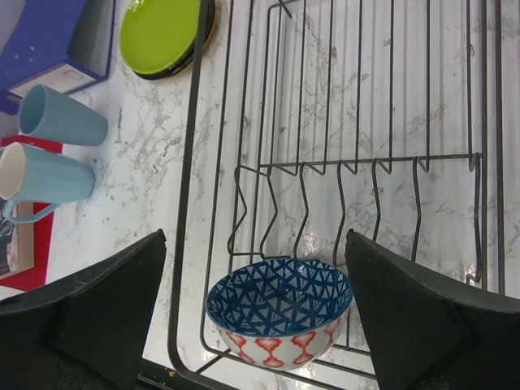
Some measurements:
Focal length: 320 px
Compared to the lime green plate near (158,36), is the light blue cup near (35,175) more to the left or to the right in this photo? left
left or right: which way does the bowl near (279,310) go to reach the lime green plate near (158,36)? left
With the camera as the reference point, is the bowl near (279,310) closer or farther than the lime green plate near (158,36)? closer
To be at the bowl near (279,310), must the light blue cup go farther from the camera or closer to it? closer
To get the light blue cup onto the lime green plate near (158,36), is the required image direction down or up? up
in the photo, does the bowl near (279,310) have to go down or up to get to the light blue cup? up
